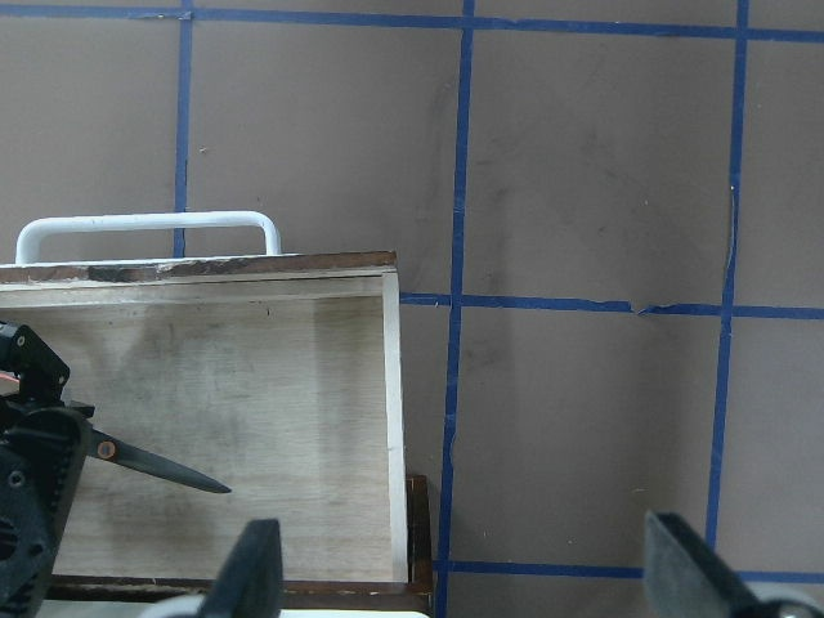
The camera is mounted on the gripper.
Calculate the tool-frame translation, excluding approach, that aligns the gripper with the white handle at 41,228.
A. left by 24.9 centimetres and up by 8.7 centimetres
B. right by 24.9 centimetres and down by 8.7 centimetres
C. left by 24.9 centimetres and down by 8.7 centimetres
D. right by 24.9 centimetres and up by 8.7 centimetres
A.
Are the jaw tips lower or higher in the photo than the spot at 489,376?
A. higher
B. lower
B.
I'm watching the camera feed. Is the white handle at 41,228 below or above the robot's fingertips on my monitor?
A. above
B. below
A.
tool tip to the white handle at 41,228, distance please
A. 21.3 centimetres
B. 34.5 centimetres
B.
